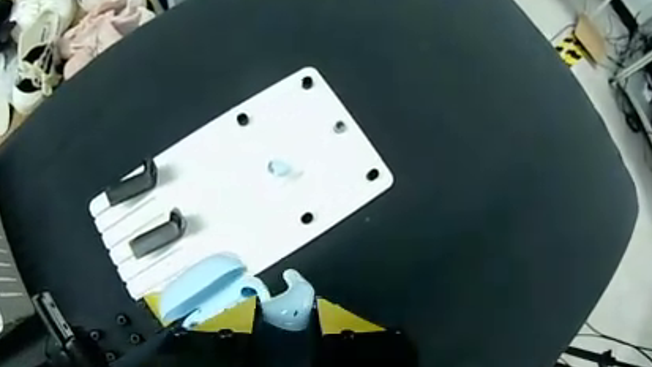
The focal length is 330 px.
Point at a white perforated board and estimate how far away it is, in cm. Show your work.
Location: (243, 211)
Edge pixels: (196, 131), (278, 260)
Apparent size = √((278 - 196)² + (260 - 131)²) = 153 px
Actual size ≈ 15.9 cm
Depth = focal length × actual size / apparent size = 330 × 15.9 / 153 = 34.3 cm
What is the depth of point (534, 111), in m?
0.364
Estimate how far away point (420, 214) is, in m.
0.335
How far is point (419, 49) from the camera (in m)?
0.378
